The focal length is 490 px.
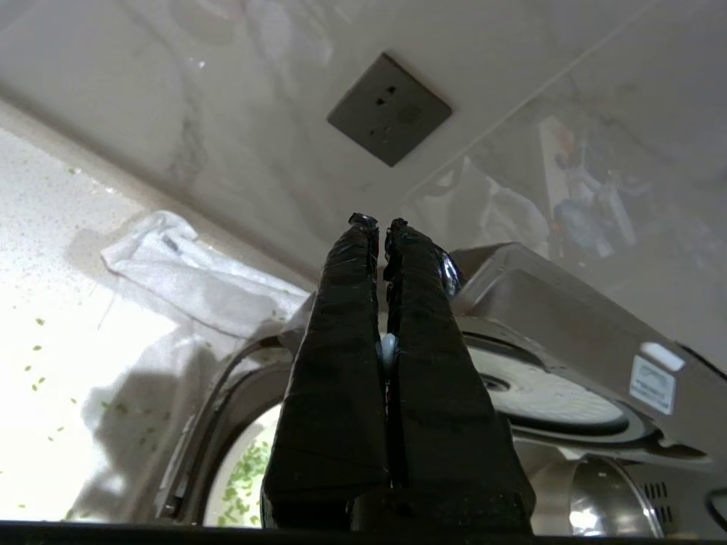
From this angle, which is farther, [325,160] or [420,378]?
[325,160]

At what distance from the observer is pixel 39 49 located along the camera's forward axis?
17.82 inches

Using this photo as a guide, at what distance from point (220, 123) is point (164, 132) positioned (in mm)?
68

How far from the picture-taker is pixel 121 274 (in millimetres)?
553

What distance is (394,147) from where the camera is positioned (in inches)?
19.86

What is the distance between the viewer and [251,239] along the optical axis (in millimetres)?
638

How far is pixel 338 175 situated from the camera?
21.30 inches

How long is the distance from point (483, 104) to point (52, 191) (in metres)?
0.48

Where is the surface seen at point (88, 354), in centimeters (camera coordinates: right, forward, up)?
(-28.3, 48.7, -8.5)

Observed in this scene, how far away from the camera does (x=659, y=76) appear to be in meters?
0.43

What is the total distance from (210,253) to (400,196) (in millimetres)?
252

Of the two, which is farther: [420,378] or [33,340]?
[33,340]

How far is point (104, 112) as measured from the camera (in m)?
0.50

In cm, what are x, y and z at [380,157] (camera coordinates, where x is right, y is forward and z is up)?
(1.8, 51.6, 11.9)

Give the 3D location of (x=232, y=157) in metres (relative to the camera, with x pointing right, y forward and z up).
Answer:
(-0.145, 0.538, 0.127)

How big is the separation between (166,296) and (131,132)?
0.19m

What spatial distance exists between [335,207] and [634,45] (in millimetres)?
319

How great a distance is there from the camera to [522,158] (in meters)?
0.51

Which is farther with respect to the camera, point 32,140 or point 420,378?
point 32,140

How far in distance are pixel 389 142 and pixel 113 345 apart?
360mm

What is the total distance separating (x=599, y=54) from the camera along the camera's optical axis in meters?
0.42
